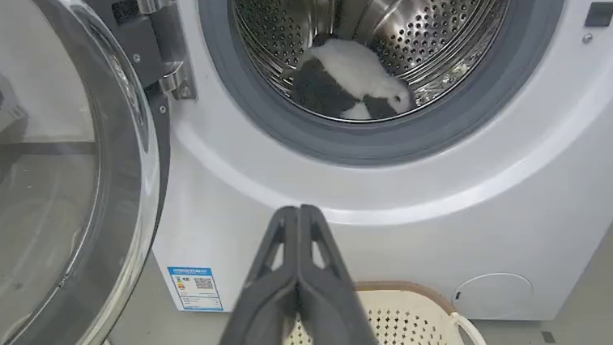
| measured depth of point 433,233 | 20.0 inches |
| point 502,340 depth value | 24.1 inches |
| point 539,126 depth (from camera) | 17.0 inches |
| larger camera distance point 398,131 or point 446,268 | point 446,268 |
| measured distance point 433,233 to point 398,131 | 5.6 inches |
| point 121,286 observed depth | 11.1 inches |
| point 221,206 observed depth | 20.0 inches |
